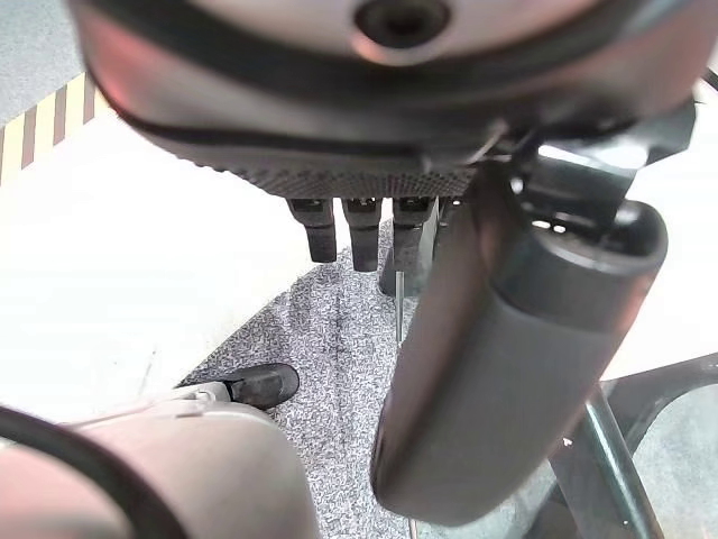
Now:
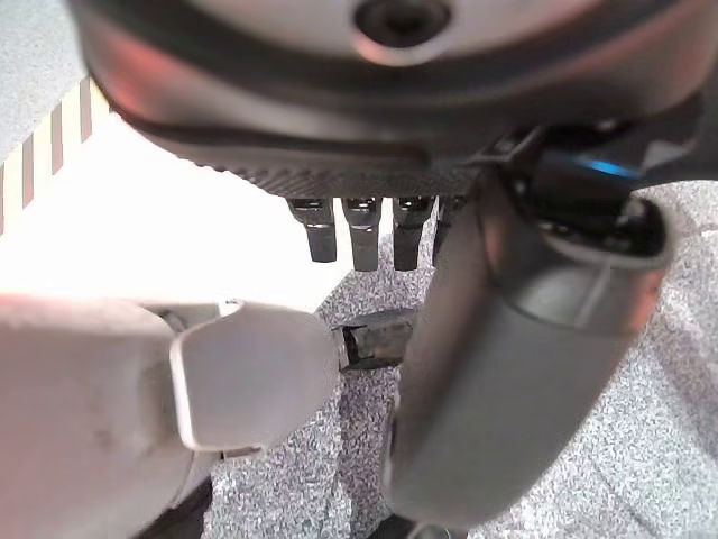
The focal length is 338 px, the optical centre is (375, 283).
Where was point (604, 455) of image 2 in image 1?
hidden
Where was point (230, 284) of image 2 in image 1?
[124, 340]
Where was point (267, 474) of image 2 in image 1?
hidden
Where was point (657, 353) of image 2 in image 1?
hidden
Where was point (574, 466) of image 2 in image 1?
hidden
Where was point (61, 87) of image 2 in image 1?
out of view
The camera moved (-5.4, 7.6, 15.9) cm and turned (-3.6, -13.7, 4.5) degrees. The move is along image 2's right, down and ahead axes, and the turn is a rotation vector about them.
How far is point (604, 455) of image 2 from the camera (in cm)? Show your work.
Same point in image 1: hidden, so can't triangulate
Estimated depth ≈ 41.4 cm
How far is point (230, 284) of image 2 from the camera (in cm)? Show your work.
Same point in image 1: (124, 340)
Lens distortion: small
With the camera's turn undone = (124, 340) rotated by (3.6, 13.7, -4.5) degrees = (237, 326)
Shift in y = 326 − 284 = 42 px
Pixels from centre = 326 − 283 = 43 px
Depth = (focal length × move down − pixels from centre × move ahead) / shift = (338 × 7.6 − 43 × 15.9) / 42 = (2568.8 − 683.7) / 42 = 1885.1 / 42 = 44.9 cm
